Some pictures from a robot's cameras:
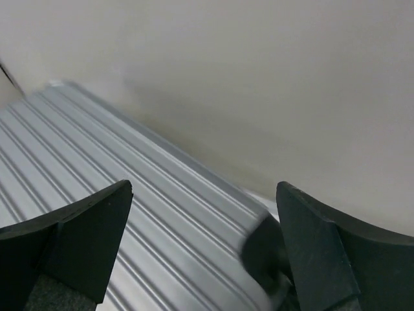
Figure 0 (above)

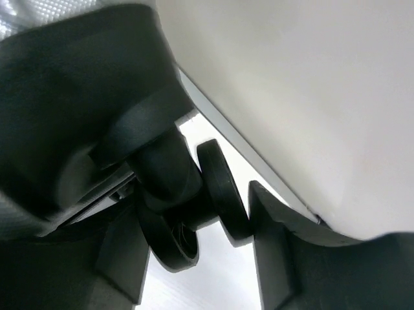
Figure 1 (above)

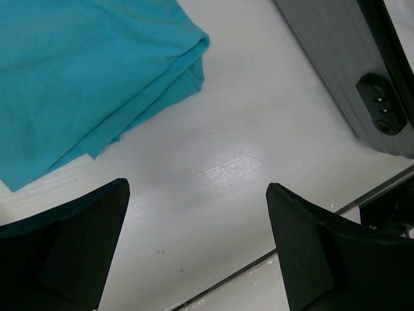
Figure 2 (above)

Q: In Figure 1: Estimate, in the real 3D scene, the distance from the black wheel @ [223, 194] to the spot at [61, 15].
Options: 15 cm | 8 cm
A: 8 cm
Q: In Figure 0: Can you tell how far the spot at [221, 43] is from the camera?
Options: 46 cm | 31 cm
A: 31 cm
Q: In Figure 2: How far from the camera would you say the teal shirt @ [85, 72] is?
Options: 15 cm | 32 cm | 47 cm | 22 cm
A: 22 cm
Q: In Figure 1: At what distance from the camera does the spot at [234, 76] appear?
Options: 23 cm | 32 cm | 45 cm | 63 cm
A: 32 cm
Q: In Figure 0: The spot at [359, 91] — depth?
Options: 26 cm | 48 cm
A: 26 cm
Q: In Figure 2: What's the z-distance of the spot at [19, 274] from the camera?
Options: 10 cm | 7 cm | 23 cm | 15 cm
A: 7 cm
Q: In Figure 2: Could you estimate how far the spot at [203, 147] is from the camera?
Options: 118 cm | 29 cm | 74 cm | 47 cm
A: 29 cm
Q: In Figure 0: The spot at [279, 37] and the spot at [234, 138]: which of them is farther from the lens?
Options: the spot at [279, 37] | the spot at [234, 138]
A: the spot at [234, 138]
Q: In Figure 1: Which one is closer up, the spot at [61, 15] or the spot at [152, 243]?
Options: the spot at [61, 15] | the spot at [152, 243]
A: the spot at [61, 15]
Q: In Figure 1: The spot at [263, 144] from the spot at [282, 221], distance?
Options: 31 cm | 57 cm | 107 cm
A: 31 cm
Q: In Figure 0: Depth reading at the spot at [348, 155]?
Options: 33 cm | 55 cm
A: 33 cm
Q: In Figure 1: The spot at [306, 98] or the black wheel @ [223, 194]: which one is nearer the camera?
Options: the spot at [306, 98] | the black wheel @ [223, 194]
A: the black wheel @ [223, 194]
